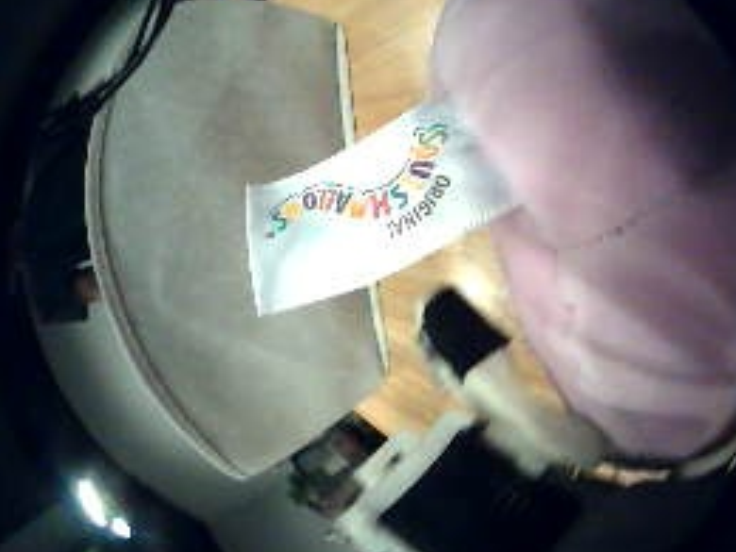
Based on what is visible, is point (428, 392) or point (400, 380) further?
point (400, 380)

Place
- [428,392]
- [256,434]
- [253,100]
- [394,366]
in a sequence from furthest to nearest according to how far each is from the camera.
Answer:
[394,366] → [428,392] → [256,434] → [253,100]

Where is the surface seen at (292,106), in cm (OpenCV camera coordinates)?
(-4.6, -9.6, 9.8)

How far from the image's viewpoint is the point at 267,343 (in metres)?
0.114

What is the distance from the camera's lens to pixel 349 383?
0.159m

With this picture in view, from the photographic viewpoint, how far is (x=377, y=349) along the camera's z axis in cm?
17.7

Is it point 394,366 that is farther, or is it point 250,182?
point 394,366

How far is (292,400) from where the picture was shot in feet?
0.417

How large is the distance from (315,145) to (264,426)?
6.99 inches

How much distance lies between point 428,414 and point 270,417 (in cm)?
13.9

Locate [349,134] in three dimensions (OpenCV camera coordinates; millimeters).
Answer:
(-15, -95, 126)

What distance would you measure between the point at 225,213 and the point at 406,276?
4.29 inches

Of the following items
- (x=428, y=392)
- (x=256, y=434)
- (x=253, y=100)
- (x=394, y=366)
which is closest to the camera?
(x=253, y=100)

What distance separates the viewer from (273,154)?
9.9cm

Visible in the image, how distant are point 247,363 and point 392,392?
0.513ft

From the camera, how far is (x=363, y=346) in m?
0.165

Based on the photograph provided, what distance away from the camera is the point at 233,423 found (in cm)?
10.1

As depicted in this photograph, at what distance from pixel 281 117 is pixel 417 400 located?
240 millimetres

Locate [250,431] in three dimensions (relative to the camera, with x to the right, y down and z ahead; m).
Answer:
(-0.077, 0.098, 0.108)

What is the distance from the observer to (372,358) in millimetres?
173

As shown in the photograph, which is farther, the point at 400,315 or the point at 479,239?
the point at 400,315

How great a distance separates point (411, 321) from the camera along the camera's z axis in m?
0.148

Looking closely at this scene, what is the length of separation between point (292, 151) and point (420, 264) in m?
0.099
